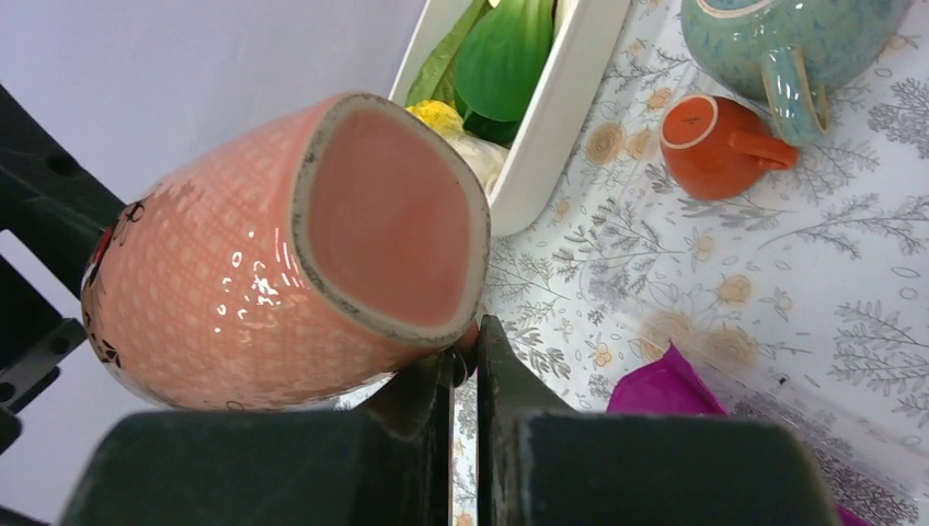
(1) With the gripper opened to 60 millimeters, will the orange mug seen at 721,148 fit between the fingers? Answer in JSON.
Solution: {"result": false}
(2) Need depth of the orange mug seen at 721,148 from the camera. [mm] Answer in JSON.
Solution: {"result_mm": 291}
(3) what is distance between the teal mug seen at 782,49 and the orange mug seen at 721,148
[mm] Answer in JSON.
Solution: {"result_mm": 60}
